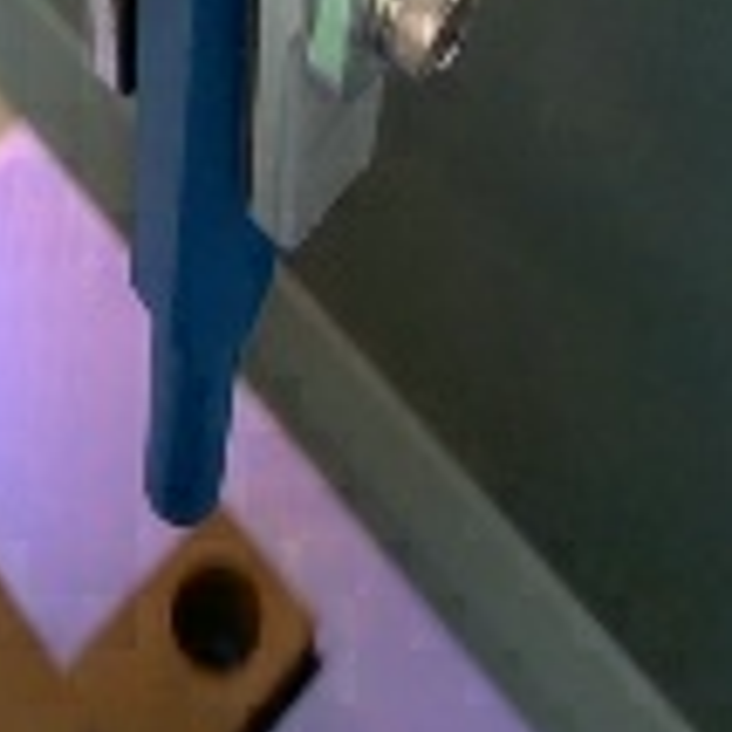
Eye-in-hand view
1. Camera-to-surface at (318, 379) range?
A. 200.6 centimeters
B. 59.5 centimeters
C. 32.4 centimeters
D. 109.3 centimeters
C
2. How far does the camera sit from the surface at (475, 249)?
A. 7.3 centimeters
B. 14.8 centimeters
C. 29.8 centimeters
C
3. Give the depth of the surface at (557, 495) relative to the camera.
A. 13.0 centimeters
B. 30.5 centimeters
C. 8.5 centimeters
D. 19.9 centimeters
B
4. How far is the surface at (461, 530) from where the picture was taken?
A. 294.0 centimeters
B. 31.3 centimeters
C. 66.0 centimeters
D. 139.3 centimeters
B
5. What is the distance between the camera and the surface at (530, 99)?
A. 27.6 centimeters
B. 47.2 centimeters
A
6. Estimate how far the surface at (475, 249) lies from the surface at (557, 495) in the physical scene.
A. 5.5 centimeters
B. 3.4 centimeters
A
